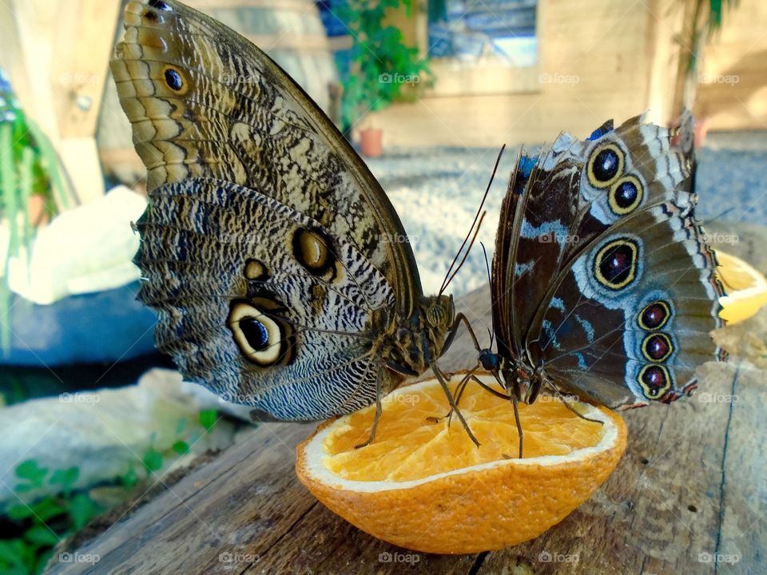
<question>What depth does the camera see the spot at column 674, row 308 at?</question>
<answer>approximately 17.9 centimetres</answer>
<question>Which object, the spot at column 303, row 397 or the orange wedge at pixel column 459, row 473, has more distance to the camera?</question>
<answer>the spot at column 303, row 397</answer>
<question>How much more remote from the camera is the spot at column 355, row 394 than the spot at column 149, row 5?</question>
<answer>approximately 2.8 centimetres</answer>
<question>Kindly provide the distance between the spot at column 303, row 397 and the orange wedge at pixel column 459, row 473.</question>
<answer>approximately 5.8 centimetres</answer>
